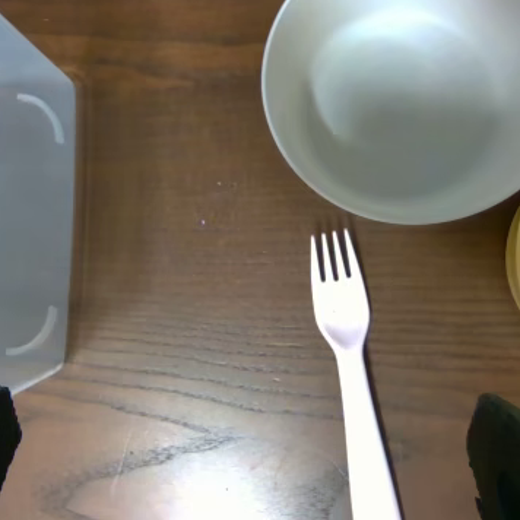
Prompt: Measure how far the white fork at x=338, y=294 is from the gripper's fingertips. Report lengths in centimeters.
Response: ~14.4 cm

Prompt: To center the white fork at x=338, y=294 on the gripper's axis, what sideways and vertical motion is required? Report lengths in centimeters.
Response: right by 4.9 cm, then down by 4.1 cm

